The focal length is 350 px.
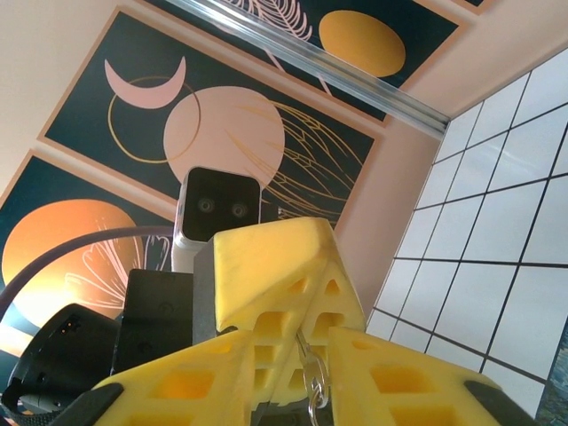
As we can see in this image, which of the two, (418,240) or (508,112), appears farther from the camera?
(418,240)

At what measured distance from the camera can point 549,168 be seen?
37.7 centimetres

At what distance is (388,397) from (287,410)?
79 millimetres

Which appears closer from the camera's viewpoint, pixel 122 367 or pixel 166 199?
pixel 122 367

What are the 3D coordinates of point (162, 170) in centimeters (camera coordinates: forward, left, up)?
(71.0, 24.5, 9.3)

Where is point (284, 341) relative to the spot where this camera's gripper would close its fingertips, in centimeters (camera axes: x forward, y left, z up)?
(1.0, 0.2, -0.2)

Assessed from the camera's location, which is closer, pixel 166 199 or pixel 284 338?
pixel 284 338

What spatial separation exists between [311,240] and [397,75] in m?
0.71

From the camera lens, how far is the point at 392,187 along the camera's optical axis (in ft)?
2.49

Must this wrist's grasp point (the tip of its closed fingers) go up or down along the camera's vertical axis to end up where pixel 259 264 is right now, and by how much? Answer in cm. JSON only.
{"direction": "up", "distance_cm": 2.1}

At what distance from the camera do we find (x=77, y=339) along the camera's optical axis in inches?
7.57

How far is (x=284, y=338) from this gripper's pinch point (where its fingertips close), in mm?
10

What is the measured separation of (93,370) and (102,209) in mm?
573

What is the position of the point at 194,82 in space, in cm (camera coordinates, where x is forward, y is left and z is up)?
(73.4, 18.7, 28.3)

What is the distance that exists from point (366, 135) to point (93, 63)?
23.27 inches

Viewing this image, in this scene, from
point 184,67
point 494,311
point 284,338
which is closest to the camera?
point 284,338

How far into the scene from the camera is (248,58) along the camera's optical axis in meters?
0.75

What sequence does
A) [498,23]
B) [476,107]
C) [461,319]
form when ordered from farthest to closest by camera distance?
[476,107] → [498,23] → [461,319]

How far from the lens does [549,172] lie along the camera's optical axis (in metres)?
0.38

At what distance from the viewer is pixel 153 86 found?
72.4cm

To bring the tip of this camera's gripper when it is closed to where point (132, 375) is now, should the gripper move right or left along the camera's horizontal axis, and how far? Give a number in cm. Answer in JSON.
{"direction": "left", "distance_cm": 3.1}

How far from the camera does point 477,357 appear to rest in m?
0.35

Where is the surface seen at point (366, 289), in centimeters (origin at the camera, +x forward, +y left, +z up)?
(71.7, -17.0, -14.9)

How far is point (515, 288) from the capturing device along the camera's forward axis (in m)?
0.35

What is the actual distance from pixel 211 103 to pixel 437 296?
22.22 inches

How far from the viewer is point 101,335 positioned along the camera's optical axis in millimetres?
198

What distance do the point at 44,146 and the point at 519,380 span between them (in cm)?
83.1
